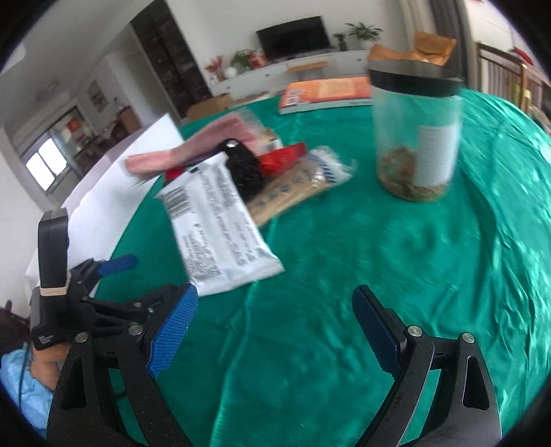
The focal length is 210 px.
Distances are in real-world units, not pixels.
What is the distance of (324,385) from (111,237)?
0.370 meters

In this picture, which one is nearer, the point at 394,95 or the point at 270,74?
the point at 394,95

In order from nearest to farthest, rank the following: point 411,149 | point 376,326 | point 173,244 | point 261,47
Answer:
point 376,326
point 411,149
point 173,244
point 261,47

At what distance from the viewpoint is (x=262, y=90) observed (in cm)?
241.7

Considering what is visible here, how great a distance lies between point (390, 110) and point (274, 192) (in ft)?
0.418

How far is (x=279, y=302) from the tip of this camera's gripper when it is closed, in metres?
0.032

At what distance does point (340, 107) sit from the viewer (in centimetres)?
34.6

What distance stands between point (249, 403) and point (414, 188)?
21.6 cm

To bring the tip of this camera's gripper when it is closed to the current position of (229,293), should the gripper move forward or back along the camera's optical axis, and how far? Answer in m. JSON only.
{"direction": "forward", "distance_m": 0.044}

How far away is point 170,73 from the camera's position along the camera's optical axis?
2.377 meters

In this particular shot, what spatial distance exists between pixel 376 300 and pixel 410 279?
0.213 ft

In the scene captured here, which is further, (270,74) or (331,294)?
(270,74)

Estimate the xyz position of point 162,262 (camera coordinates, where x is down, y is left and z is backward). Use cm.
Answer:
(4.1, 13.2, -22.7)

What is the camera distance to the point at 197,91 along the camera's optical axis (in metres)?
2.622

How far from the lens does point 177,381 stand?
0.129 m

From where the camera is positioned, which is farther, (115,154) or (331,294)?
(115,154)

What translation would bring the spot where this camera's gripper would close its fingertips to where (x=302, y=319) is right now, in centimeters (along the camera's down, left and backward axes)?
(2.8, -2.0, -1.1)

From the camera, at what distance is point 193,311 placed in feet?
0.344

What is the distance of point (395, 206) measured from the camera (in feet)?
0.568

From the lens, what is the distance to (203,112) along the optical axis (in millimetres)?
2539

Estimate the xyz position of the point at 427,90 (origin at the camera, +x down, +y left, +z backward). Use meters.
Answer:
(-0.092, -0.103, -0.091)

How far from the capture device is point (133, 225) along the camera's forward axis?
1.033 ft

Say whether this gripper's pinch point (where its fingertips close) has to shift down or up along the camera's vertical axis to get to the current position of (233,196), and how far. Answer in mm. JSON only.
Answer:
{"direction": "up", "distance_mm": 64}

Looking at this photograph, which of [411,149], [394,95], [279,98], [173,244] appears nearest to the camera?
[394,95]

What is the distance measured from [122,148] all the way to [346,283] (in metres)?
0.678

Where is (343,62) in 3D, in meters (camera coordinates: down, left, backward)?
(-1.966, -0.842, -1.873)

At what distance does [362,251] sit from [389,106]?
115 mm
